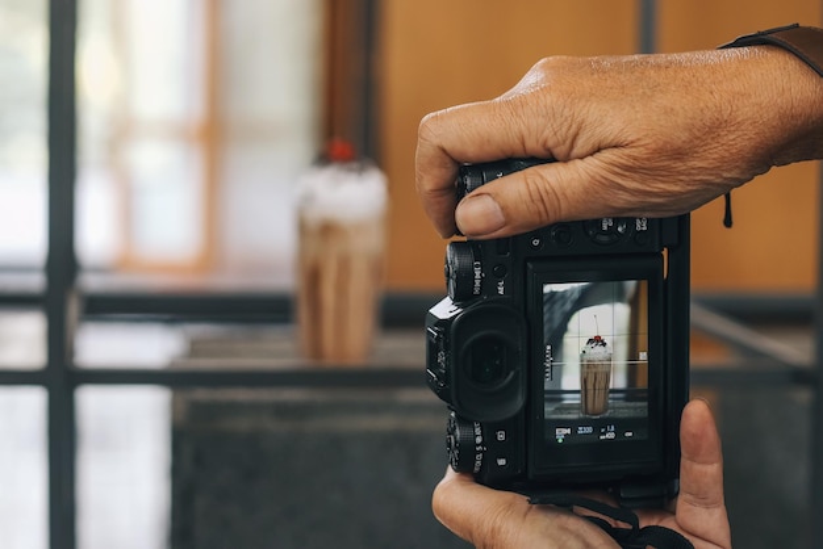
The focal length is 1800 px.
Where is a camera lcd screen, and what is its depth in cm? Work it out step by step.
Location: (596, 361)
Edge pixels: (593, 441), (597, 281)
Size in pixels = sqrt((597 - 593)^2 + (441 - 281)^2) = 160 px
Real size: about 6.9 cm
Depth = focal length * real size / size in pixels = 1800 * 6.9 / 160 = 77.6 cm
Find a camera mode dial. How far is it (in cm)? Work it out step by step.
Location: (464, 444)
Edge pixels: (452, 411), (470, 472)
Size in pixels = sqrt((470 - 452)^2 + (472 - 411)^2) = 64 px
Real size: about 2.7 cm
Depth = focal length * real size / size in pixels = 1800 * 2.7 / 64 = 75.9 cm
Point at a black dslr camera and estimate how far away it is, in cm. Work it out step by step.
Location: (565, 353)
Edge pixels: (539, 162), (581, 487)
Size in pixels = sqrt((581 - 539)^2 + (487 - 162)^2) = 328 px
Real size: about 14.1 cm
Depth = focal length * real size / size in pixels = 1800 * 14.1 / 328 = 77.4 cm
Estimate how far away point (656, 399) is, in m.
0.779
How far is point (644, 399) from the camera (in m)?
0.779
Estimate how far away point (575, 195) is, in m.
0.737
